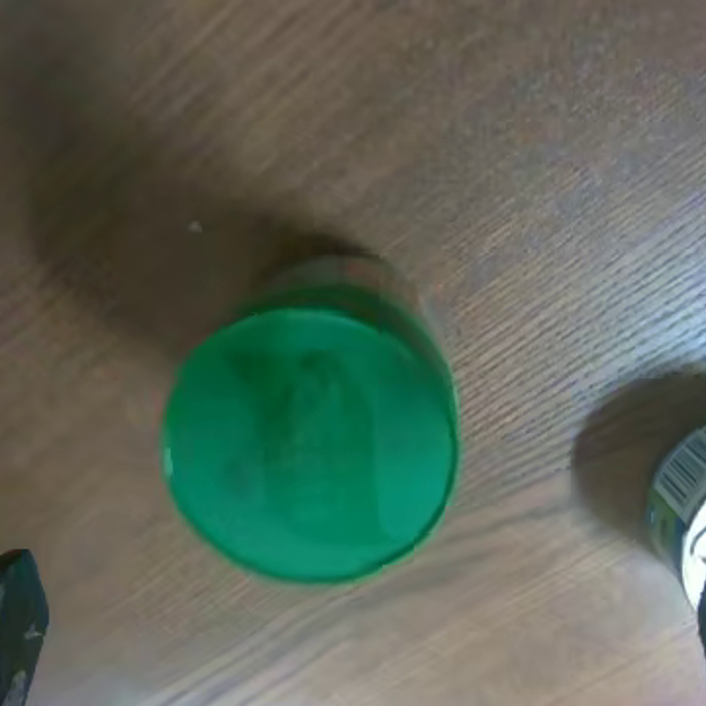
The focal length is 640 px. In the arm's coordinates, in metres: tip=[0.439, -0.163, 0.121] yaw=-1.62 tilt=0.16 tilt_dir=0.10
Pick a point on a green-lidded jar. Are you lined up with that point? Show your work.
Green-lidded jar: pixel (310, 414)
Spot straight below the gripper: (382, 458)
Error right in the picture ≈ -0.014 m
Error up in the picture ≈ 0.009 m
Picture right, in the arm's axes = (cos(yaw), sin(yaw)) = (cos(-1.62), sin(-1.62)) = (-0.049, -0.999)
Picture up, in the arm's axes = (-sin(yaw), cos(yaw)) = (0.999, -0.049)
Move = error right × picture right + error up × picture up = -0.014 × (-0.049, -0.999) + 0.009 × (0.999, -0.049) = (0.010, 0.014) m
Goal = tip + move = (0.439, -0.163) + (0.010, 0.014) = (0.449, -0.149) m
Length of the move = √(0.010² + 0.014²) = 0.017 m
Lined up (within 0.02 m)? 0.017 < 0.02, so yes
